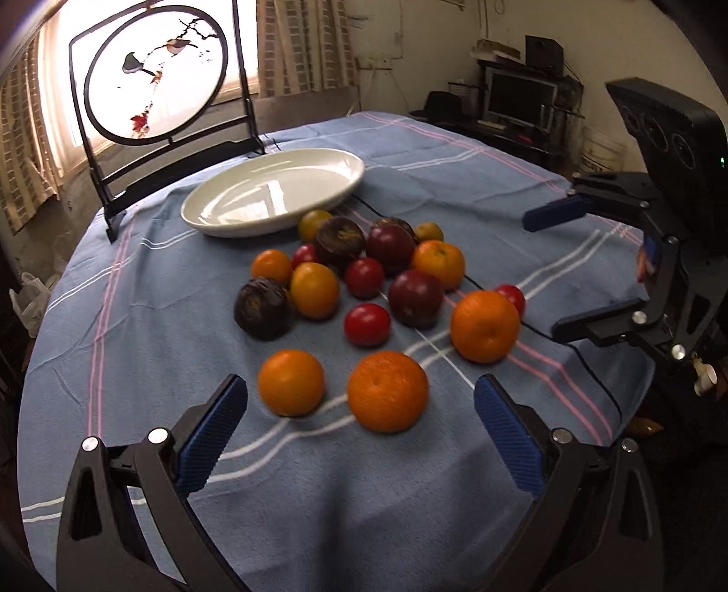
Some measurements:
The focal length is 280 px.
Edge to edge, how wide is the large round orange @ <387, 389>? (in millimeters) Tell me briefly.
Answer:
41mm wide.
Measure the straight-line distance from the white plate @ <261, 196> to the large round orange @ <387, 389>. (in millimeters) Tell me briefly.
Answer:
About 330mm apart.
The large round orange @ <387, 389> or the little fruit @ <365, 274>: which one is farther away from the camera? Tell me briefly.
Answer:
the little fruit
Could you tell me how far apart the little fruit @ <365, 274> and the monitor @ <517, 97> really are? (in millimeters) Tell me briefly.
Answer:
1586mm or so.
